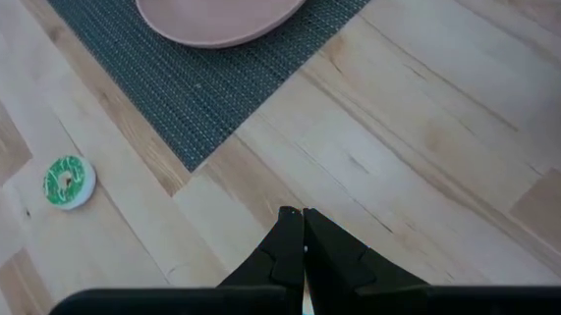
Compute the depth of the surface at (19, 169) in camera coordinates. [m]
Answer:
0.319m
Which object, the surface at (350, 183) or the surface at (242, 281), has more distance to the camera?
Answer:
the surface at (350, 183)
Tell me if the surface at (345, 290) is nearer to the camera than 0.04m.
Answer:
nope
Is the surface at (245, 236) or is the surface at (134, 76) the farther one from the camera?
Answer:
the surface at (134, 76)
